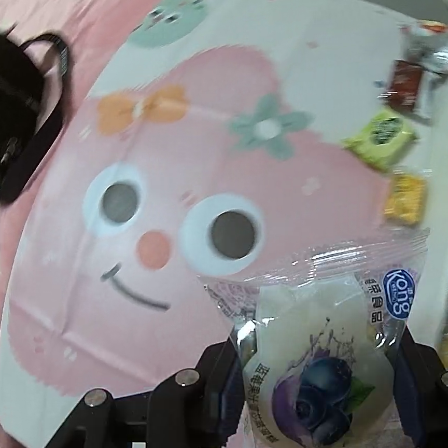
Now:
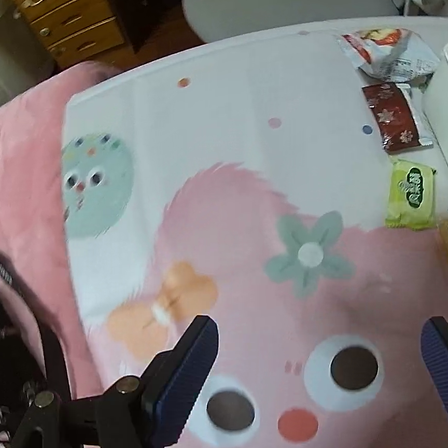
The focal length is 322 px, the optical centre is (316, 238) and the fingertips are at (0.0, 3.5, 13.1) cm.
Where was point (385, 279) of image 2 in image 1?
[312, 182]
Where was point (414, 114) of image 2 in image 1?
[423, 87]
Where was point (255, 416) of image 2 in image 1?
[131, 218]
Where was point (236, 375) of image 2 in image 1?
[147, 177]
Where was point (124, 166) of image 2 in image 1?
[195, 19]
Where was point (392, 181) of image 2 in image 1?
[372, 119]
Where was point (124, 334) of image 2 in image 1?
[106, 110]
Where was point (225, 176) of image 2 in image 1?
[252, 55]
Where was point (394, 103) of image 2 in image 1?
[413, 74]
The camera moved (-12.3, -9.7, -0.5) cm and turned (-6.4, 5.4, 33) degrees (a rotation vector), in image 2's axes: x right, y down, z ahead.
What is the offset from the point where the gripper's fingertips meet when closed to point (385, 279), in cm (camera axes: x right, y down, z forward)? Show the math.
In image 1: (312, 182)
Lens distortion: small
Corrected for the turn = (312, 182) rotated by (6.4, -5.4, -33) degrees = (241, 166)
Parallax in x = 241 - 385 = -144 px
Pixels from centre = 241 - 316 = -75 px
Depth = (focal length * move right - pixels from centre * move ahead) / parallax = (322 * (-12.3) - (-75) * (-0.5)) / (-144) = (-3960.6 - 37.5) / (-144) = -3998.1 / (-144) = 27.8 cm
Right of the camera = (x - centre x) * depth / focal length = (385 - 316) * 27.8 / 322 = 6.0 cm
Down from the camera = (y - centre y) * depth / focal length = (279 - 238) * 27.8 / 322 = 3.5 cm
Offset = (right, down, depth) - fingertips = (6.0, 3.5, 27.8) - (0.0, 3.5, 13.1) = (6.0, 0.0, 14.7) cm
Between the fingers? no
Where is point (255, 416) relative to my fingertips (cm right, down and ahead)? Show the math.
In image 1: (131, 218)
Lens distortion: too large to triangulate
Estimated depth ≈ 23.9 cm
Right of the camera ≈ -5.2 cm
Down from the camera ≈ 15.0 cm
Offset = (right, down, depth) - fingertips = (-5.2, 15.0, 23.9) - (0.0, 3.5, 13.1) = (-5.2, 11.5, 10.8) cm
Between the fingers? no
